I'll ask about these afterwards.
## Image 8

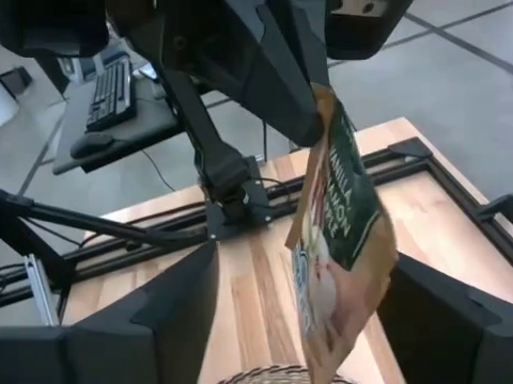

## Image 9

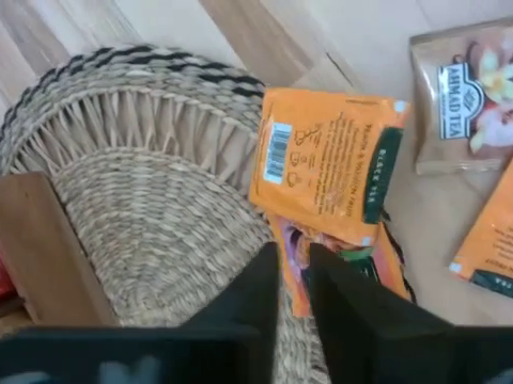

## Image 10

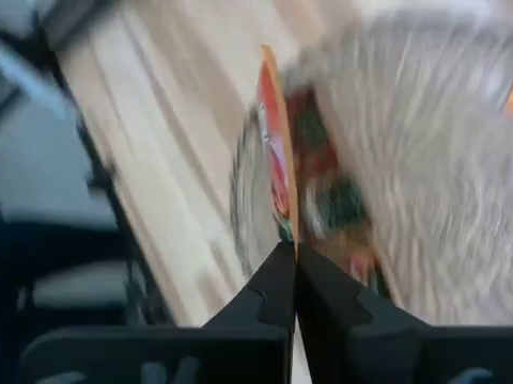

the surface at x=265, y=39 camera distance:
0.41 m
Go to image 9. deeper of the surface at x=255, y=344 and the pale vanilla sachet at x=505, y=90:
the pale vanilla sachet at x=505, y=90
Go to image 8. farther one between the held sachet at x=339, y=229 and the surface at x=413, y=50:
the surface at x=413, y=50
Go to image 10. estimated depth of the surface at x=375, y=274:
0.33 m
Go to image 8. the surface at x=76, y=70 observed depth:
2.72 m
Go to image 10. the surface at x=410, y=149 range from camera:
0.35 m
